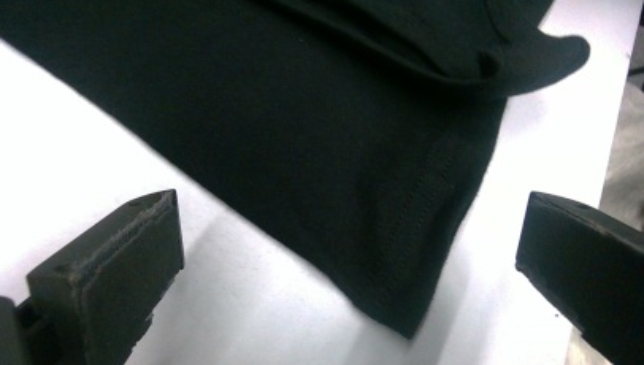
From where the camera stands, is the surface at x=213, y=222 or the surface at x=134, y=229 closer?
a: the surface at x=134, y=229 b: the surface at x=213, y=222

a

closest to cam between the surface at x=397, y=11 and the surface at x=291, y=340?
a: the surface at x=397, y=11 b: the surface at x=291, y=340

b

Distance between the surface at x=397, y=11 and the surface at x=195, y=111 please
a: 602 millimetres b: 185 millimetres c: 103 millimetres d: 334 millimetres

c

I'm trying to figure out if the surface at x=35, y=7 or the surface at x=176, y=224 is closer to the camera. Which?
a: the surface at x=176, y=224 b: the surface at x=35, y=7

a

